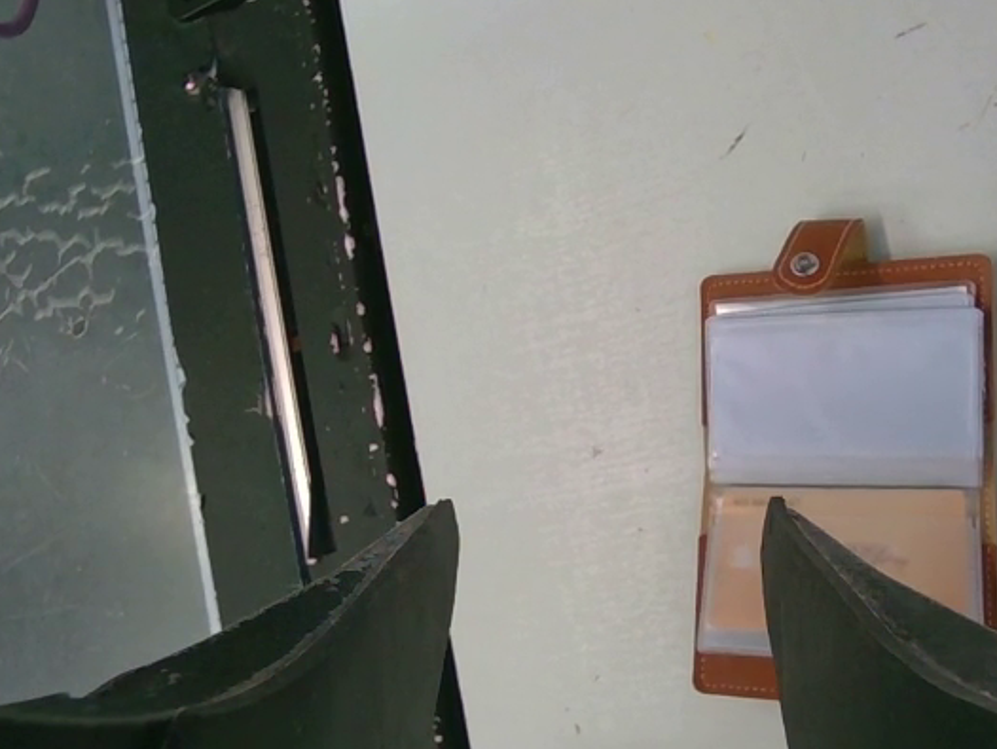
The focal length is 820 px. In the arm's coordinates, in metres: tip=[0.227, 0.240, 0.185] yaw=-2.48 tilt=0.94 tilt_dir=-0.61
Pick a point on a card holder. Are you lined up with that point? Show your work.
Card holder: at (846, 334)
Spot straight below the gripper: (771, 471)
Offset right in the picture ≈ 0.027 m
Offset up in the picture ≈ 0.050 m
Picture right, in the arm's axes = (cos(yaw), sin(yaw)) = (cos(-2.48), sin(-2.48)) = (-0.789, -0.614)
Picture up, in the arm's axes = (-sin(yaw), cos(yaw)) = (0.614, -0.789)
Move = offset right × picture right + offset up × picture up = 0.027 × (-0.789, -0.614) + 0.050 × (0.614, -0.789) = (0.009, -0.056) m
Target = tip + move = (0.227, 0.240) + (0.009, -0.056) = (0.236, 0.184) m
Length of the move = √(0.009² + (-0.056)²) = 0.057 m
Lined up (within 0.02 m)? 0.057 ≥ 0.02, so no
